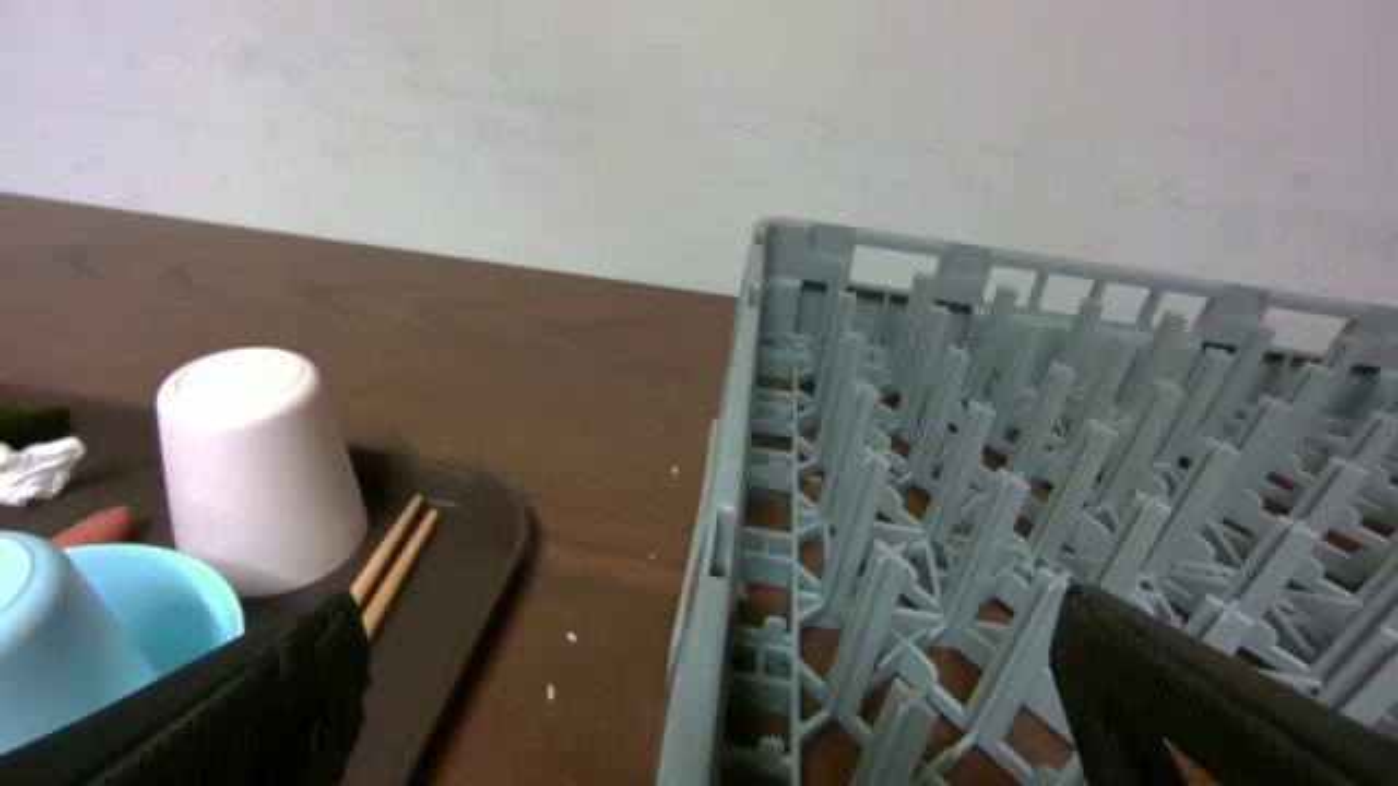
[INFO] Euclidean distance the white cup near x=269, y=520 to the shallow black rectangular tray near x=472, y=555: 3 in
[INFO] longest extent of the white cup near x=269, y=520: 4 in
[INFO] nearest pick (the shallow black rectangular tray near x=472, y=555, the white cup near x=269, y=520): the white cup
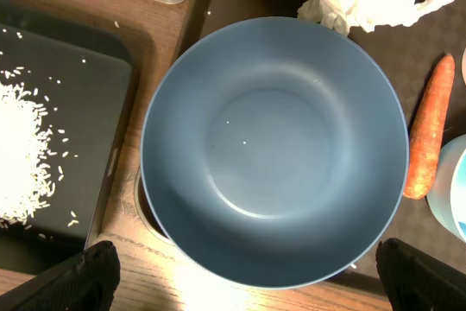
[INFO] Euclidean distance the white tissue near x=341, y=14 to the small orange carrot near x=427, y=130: 5 in
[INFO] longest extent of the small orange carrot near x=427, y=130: 5 in
